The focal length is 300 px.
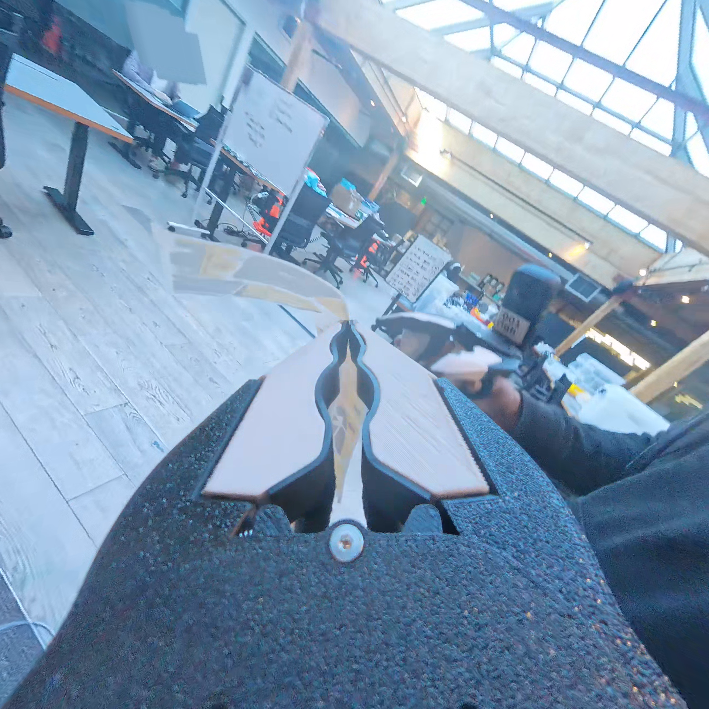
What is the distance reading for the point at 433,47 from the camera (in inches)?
164.63

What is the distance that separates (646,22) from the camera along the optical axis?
3856mm

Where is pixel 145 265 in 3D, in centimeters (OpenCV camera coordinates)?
(-150.3, -63.8, 213.8)

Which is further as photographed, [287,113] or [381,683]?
[287,113]

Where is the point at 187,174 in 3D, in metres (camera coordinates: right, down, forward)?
(-2.200, -2.365, 3.916)

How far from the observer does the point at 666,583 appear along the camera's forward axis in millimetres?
215

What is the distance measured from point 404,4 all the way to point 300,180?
5.038 metres

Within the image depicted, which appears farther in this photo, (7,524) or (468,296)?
(468,296)

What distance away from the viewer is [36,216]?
1885 millimetres

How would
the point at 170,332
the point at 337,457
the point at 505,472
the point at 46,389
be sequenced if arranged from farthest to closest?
the point at 170,332
the point at 46,389
the point at 337,457
the point at 505,472

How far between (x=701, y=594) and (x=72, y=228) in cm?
295.0

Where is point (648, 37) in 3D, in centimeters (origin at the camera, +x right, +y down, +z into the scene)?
(393.6, -425.3, 398.6)

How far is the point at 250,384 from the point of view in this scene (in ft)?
0.309

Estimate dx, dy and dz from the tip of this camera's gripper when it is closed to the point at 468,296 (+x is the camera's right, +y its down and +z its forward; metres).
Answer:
(1.758, -0.880, 4.423)

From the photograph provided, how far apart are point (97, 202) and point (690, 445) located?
3.528m

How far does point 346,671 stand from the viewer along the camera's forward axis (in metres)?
0.039

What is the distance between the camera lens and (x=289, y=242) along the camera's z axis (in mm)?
3501

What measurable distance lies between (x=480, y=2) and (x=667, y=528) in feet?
20.344

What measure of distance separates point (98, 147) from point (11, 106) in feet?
2.154

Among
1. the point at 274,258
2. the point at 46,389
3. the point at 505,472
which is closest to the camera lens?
the point at 505,472

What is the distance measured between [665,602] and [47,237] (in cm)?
274.4

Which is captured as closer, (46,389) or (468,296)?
(46,389)

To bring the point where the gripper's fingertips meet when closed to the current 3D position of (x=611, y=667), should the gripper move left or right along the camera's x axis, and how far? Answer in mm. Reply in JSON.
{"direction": "right", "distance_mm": 34}

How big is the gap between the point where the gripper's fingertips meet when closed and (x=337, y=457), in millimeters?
79

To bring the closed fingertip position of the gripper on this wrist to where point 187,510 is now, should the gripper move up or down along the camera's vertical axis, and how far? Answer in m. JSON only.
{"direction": "down", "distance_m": 0.046}

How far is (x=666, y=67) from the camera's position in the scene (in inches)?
166.90

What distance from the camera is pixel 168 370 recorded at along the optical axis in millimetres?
1533
